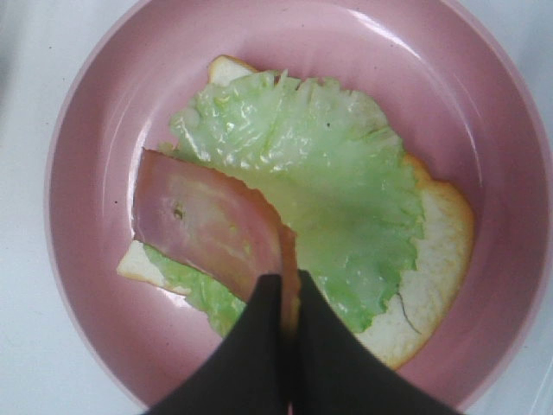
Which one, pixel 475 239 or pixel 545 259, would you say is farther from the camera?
pixel 475 239

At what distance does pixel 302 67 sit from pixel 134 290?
0.436 feet

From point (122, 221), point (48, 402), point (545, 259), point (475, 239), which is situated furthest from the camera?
point (48, 402)

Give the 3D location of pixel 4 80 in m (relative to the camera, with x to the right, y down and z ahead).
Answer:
(-0.145, -0.059, 0.232)

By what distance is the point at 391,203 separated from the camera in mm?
171

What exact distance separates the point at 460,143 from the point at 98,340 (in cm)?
17.8

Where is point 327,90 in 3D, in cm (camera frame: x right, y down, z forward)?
(2.0, -4.1, 17.6)

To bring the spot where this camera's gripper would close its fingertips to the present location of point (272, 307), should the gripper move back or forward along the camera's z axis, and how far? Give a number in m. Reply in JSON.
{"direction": "back", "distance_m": 0.024}

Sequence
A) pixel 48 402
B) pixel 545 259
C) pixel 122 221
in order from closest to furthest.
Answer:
pixel 545 259
pixel 122 221
pixel 48 402

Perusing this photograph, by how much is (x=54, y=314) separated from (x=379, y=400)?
219mm

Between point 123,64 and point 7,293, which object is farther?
point 7,293

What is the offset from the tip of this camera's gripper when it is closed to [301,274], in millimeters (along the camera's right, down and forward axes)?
(6, -10, -6)

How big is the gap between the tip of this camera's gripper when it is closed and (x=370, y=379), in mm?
53

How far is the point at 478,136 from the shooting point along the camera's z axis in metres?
0.180

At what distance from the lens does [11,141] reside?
0.233m

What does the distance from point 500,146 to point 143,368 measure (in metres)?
0.181

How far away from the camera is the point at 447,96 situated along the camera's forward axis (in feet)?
0.600

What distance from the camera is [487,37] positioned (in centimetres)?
15.9

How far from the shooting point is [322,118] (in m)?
0.175

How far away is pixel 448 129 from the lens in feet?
0.606

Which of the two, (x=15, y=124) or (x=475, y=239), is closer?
(x=475, y=239)

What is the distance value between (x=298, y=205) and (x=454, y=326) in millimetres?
83

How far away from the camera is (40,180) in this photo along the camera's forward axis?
0.758 feet

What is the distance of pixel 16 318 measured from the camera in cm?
23.7

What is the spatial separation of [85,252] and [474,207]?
0.575ft

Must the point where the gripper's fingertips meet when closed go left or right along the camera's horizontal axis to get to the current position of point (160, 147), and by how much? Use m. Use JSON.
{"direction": "left", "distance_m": 0.051}

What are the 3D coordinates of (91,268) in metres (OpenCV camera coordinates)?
(-0.087, 0.036, 0.203)
